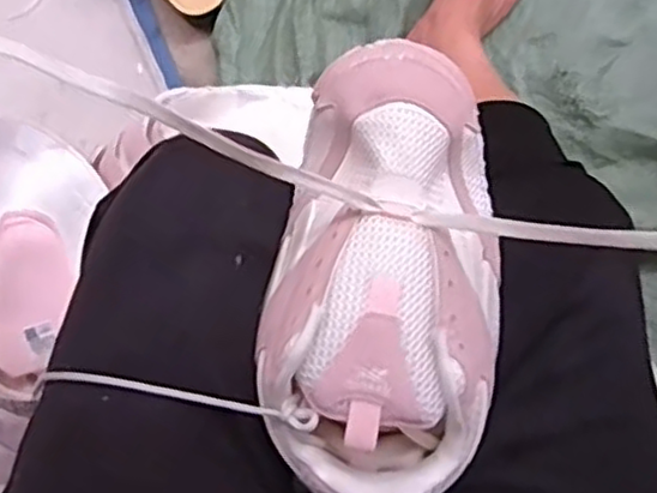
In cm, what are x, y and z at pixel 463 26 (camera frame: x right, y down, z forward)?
(13.2, -21.4, 76.3)

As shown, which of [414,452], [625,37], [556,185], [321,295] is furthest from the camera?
[625,37]

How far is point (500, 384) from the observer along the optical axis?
0.450 meters

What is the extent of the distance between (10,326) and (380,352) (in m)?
0.348

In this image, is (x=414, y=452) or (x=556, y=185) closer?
(x=414, y=452)

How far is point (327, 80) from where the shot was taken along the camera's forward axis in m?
0.456

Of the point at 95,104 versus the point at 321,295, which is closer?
the point at 321,295

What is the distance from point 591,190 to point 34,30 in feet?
2.081

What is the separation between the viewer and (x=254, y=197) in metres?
0.463

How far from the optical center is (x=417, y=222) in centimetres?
42.3

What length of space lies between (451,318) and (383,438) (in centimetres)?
8.7

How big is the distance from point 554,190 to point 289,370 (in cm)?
22.5

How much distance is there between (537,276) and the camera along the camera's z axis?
455mm

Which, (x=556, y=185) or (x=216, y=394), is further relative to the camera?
(x=556, y=185)

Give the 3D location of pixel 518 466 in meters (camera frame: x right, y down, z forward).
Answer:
(0.100, 0.115, 0.429)

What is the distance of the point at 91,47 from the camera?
86.3 cm

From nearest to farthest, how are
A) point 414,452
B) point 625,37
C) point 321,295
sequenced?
point 321,295
point 414,452
point 625,37

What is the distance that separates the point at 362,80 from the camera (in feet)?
1.453

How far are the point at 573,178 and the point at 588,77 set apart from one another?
13.93 inches

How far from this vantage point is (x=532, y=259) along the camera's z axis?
18.07 inches

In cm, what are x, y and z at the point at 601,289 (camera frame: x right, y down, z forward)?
(15.3, 2.4, 44.8)

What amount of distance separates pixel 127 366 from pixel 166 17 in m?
0.564

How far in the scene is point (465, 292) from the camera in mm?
422
